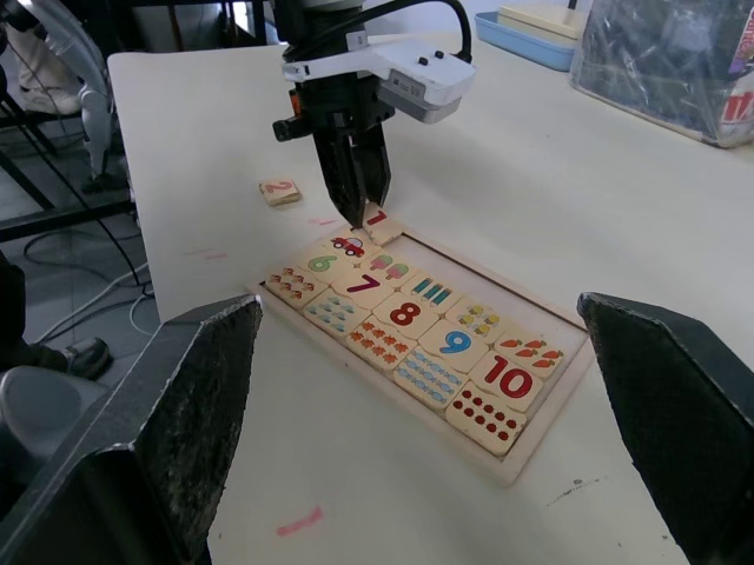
- Judging by true size rather than image size, which is smaller: the tile or the puzzle board located at <483, 359>? Format: JSON
- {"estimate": "tile"}
- Work out the camera-relative left/right, up/down and forward/back move that takes the tile located at <477, 412> to the spot where the puzzle board located at <483, 359> is. Give it in centimeters. Count left and up and forward as positive. Format: JSON
- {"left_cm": -0.9, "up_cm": 2.3, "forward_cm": 2.6}
